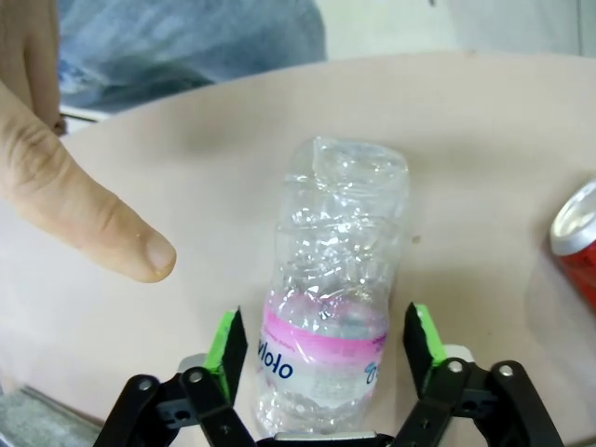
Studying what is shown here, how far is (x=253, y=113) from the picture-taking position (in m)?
0.18

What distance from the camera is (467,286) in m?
0.15

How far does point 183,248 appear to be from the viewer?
0.634 feet

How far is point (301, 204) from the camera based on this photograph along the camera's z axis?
5.24 inches

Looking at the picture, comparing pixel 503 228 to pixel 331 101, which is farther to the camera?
pixel 331 101

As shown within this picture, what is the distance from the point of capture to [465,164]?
0.15m

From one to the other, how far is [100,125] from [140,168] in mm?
58

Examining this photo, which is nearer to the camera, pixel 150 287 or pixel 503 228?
pixel 503 228

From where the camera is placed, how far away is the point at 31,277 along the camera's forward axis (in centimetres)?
24.9

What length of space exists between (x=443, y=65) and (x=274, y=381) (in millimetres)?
167

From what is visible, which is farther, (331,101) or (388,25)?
(388,25)

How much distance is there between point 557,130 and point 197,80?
0.28 m

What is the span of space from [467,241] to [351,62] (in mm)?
107

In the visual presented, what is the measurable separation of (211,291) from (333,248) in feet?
0.30

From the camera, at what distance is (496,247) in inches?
5.69

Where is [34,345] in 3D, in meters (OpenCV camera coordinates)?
(-0.262, 0.113, 0.256)

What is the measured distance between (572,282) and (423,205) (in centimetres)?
9.2

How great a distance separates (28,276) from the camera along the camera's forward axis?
0.25m

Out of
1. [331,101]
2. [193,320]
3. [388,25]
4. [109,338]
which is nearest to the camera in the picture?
[331,101]

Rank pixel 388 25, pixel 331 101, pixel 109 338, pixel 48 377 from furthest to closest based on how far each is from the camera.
pixel 388 25 → pixel 48 377 → pixel 109 338 → pixel 331 101

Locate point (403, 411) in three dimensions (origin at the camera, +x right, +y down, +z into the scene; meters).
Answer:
(0.057, 0.096, 0.160)

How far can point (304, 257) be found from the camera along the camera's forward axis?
0.424 feet

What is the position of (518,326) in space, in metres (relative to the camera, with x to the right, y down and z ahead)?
(0.111, 0.047, 0.142)
